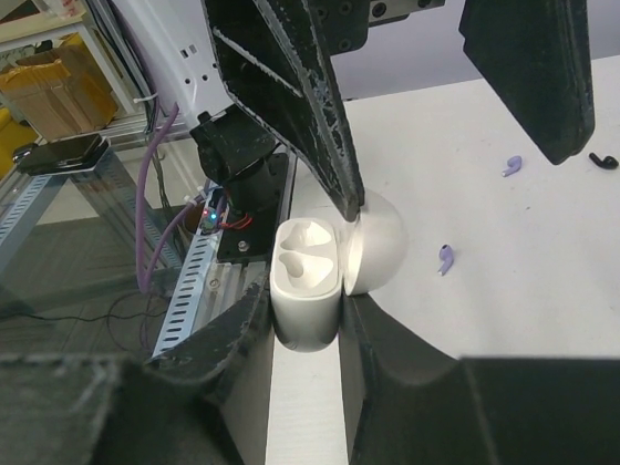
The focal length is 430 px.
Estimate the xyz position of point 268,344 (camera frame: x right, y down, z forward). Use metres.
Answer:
(-0.011, 0.030, 0.116)

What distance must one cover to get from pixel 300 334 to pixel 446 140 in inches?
20.19

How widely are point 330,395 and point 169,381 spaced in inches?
13.99

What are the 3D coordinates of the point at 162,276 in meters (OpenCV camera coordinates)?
(-0.191, 0.056, 0.556)

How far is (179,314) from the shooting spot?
47.5 centimetres

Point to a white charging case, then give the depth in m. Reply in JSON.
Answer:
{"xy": [308, 271], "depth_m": 0.123}

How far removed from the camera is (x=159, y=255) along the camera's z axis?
554 millimetres

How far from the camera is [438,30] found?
2.282 feet

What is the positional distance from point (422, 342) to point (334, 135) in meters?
0.057

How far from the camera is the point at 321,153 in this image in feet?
0.407

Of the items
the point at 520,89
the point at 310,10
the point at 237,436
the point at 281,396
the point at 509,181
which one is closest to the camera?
the point at 237,436

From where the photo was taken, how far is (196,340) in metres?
0.088

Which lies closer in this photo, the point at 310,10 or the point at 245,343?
the point at 245,343

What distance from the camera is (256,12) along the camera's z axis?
0.142 metres

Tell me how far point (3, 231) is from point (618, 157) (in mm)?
848

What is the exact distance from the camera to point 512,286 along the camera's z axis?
40.2 centimetres

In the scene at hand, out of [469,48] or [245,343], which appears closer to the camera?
[245,343]

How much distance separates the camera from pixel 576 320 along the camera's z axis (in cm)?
36.6
